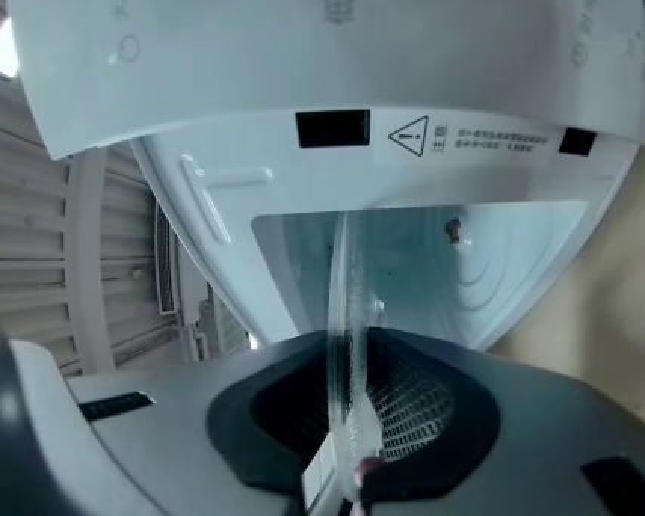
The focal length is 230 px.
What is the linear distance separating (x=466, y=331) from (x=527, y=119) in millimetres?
271

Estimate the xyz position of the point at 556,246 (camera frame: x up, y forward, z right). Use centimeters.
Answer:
(0.1, 10.6, 15.3)

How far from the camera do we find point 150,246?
227.2 centimetres

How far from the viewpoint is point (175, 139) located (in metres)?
0.064

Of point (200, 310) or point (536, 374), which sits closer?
point (536, 374)

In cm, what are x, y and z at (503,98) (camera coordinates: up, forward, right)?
(4.8, 4.6, 5.5)

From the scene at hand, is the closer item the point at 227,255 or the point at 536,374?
the point at 536,374

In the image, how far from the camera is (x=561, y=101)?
41 millimetres

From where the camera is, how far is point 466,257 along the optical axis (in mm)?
250

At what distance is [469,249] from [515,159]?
0.683ft

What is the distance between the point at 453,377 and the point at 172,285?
2.708 m

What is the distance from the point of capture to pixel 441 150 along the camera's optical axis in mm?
64

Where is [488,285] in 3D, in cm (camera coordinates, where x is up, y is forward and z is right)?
(-3.5, 20.4, 17.2)

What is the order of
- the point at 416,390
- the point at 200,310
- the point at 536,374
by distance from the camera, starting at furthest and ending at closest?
the point at 200,310, the point at 416,390, the point at 536,374

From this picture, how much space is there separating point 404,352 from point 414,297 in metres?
0.319

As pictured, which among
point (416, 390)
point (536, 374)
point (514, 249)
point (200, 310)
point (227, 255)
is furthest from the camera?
point (200, 310)

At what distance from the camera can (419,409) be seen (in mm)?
76

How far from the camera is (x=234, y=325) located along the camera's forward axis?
3.720 m

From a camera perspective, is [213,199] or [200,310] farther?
[200,310]

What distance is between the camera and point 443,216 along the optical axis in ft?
0.947

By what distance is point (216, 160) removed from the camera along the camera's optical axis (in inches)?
2.78

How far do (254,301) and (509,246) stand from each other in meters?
0.208

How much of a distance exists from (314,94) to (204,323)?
346.7 cm
